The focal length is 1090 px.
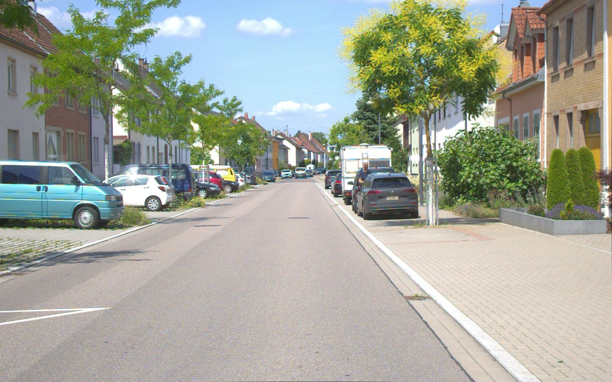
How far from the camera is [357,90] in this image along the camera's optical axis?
2812 cm

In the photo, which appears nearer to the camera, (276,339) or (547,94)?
(276,339)

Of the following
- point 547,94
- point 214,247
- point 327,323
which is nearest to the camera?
point 327,323

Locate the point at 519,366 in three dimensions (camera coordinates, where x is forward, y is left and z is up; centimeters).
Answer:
(856, -169, -140)

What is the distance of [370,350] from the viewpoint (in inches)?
376

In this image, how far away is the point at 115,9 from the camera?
3425 centimetres

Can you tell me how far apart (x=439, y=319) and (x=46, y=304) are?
4947 millimetres

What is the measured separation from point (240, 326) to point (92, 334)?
148cm

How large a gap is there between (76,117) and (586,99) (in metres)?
32.6

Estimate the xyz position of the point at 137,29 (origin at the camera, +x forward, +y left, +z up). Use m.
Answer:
(32.55, 4.96, 4.69)

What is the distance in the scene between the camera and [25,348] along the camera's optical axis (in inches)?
391

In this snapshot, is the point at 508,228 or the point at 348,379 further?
the point at 508,228

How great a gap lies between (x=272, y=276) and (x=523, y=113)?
30227 mm

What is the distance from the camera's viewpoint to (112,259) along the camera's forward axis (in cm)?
2013

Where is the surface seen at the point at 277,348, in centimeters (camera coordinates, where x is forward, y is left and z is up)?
(963, 24, -141)

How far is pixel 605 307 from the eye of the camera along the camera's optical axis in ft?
38.7

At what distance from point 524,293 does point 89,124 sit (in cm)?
5068

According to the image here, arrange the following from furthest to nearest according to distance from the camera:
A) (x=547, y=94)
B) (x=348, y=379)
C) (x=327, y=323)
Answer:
(x=547, y=94), (x=327, y=323), (x=348, y=379)

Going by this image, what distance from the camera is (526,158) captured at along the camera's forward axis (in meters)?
38.2

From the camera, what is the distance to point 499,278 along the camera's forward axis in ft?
50.3

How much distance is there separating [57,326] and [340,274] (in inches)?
237

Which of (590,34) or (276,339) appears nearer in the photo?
(276,339)

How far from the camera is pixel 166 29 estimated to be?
3201 centimetres
